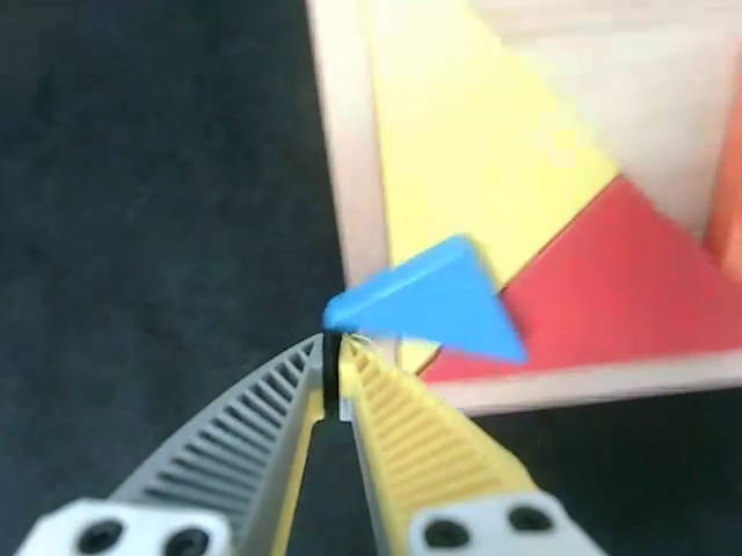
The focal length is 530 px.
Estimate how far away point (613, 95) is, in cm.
10.9
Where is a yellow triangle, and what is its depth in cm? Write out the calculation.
Location: (488, 159)
Edge pixels: (381, 148), (581, 127)
Span in pixels = √((581 − 381)² + (148 − 127)²) = 201 px
Physical span ≈ 4.2 cm
Distance from the camera = focal length × physical span ÷ span in pixels = 530 × 4.2 ÷ 201 = 11.1 cm
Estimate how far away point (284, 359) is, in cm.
11.1
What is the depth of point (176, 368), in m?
0.146
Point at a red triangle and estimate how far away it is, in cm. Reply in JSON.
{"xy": [624, 289], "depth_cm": 12.3}
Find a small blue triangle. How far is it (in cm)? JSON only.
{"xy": [436, 298], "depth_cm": 12.2}
